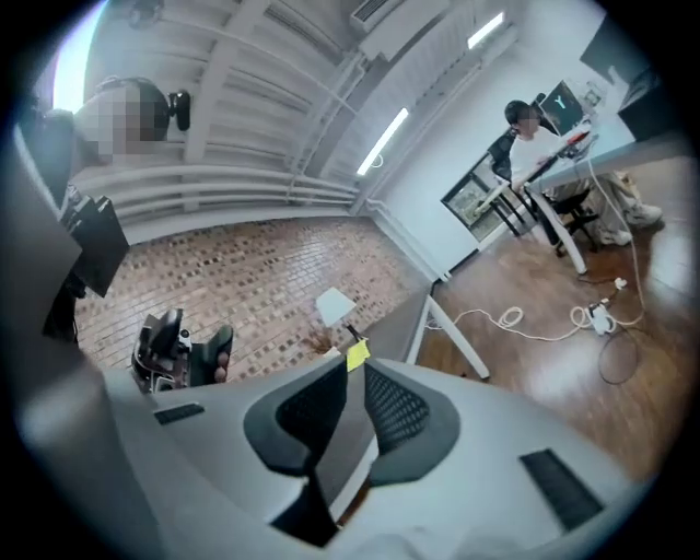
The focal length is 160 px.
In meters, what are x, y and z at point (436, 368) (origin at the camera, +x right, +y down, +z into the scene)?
(0.783, 0.841, 1.291)

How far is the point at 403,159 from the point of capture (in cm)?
262.8

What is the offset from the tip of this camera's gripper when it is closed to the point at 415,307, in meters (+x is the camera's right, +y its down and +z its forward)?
(0.310, 0.097, 0.638)

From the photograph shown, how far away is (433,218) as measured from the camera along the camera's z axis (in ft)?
9.969

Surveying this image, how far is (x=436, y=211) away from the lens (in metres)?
2.965

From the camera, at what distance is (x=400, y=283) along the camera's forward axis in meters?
2.645

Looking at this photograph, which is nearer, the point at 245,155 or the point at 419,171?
the point at 245,155

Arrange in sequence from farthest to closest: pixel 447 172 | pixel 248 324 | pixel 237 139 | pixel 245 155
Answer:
pixel 447 172 > pixel 245 155 > pixel 237 139 > pixel 248 324

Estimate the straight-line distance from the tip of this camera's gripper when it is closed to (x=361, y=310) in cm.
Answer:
167.3

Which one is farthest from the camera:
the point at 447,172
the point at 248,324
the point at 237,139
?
the point at 447,172

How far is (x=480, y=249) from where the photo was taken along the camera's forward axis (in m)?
2.767

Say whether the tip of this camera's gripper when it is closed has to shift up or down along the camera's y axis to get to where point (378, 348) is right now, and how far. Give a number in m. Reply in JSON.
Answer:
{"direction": "down", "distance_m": 0.242}

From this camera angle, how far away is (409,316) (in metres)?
0.696

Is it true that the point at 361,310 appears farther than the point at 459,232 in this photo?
No

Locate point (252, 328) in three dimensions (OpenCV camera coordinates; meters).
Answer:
(-0.693, 0.366, 1.018)

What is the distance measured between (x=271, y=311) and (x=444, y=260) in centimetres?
331.6

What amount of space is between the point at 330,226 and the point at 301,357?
195.5cm

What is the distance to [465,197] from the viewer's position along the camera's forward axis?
2703 mm

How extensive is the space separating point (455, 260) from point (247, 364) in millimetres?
3684

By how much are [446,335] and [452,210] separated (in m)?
2.561

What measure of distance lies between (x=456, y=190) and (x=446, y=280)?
6.079ft

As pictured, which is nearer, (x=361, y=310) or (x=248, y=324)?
(x=248, y=324)

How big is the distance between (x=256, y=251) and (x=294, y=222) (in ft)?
2.604

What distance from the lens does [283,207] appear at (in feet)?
6.935

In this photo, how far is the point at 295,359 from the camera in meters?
1.063

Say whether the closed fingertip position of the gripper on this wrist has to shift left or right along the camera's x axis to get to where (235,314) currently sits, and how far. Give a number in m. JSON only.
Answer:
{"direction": "left", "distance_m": 0.809}

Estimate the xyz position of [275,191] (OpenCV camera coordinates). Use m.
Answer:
(-0.911, -1.009, 1.734)
